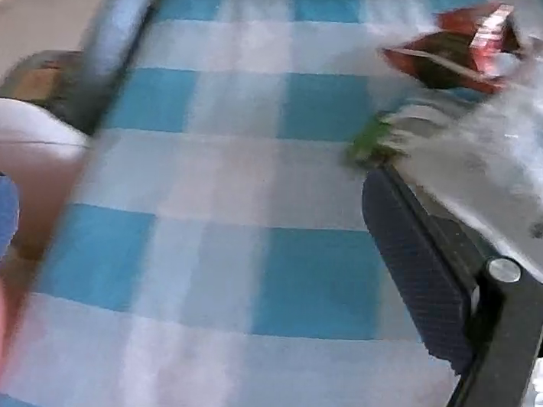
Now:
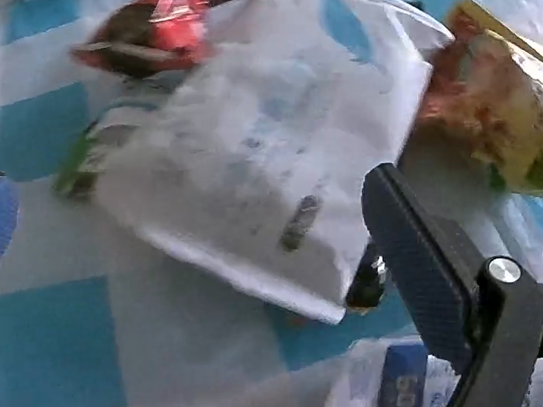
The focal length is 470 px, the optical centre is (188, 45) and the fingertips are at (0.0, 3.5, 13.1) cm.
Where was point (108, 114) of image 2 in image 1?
[405, 107]
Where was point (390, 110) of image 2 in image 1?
out of view
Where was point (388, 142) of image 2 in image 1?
out of view
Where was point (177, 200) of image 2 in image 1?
[470, 184]
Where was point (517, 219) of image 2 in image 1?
out of view
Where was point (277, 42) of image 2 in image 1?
out of view
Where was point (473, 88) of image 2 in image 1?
out of view
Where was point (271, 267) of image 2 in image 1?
[520, 246]
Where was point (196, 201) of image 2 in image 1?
[483, 188]
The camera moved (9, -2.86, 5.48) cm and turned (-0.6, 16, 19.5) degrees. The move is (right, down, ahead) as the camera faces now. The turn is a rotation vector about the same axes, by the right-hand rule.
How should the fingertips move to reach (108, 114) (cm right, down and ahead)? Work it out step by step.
In image 1: (405, 107)
Lens distortion: too large to triangulate
Depth by eye ≈ 19.8 cm
Right of the camera = (x - centre x) × depth / focal length = (108 - 188) × 19.8 / 470 = -3.4 cm
Down from the camera = (y - centre y) × depth / focal length = (114 - 45) × 19.8 / 470 = 2.9 cm
From the fingertips = (right, down, depth) - fingertips = (-3.4, 2.9, 19.8) - (0.0, 3.5, 13.1) = (-3.4, -0.6, 6.7) cm
Between the fingers? no
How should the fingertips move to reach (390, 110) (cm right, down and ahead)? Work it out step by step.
In image 1: out of view, so can't triangulate
Depth by eye ≈ 15.3 cm
Right of the camera ≈ 7.1 cm
Down from the camera ≈ 2.3 cm
From the fingertips = (right, down, depth) - fingertips = (7.1, 2.3, 15.3) - (0.0, 3.5, 13.1) = (7.1, -1.2, 2.2) cm
Between the fingers? no
